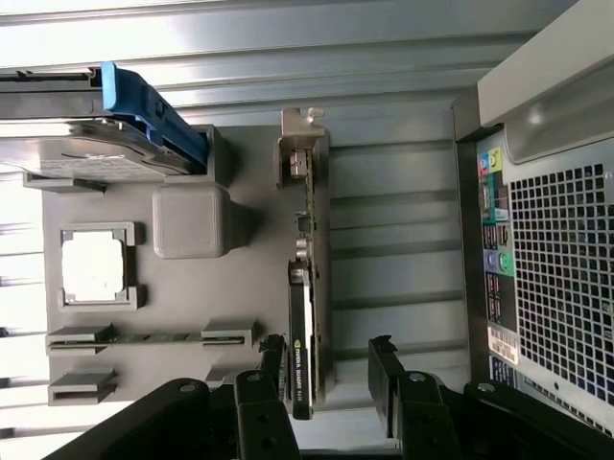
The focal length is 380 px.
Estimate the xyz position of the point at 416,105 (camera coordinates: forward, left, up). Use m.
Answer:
(0.293, -0.086, 0.100)

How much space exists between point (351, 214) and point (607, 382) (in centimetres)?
18.1

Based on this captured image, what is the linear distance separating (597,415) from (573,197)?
0.349ft

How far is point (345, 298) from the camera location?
0.295 m

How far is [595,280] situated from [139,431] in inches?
7.88

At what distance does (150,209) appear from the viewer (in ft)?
0.936

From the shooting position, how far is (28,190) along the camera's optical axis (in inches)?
11.48

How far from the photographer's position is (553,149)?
7.71 inches

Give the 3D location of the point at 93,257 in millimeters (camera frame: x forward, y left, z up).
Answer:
(270, 153, -16)

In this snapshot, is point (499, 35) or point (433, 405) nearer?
point (433, 405)

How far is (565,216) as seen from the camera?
0.635 ft

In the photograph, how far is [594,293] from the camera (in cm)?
17.8

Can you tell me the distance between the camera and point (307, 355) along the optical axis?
0.703ft

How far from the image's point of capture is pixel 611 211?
0.537 ft

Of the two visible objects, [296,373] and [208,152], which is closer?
[296,373]

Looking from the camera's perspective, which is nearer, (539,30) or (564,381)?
(564,381)

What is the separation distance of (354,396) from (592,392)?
0.161 meters
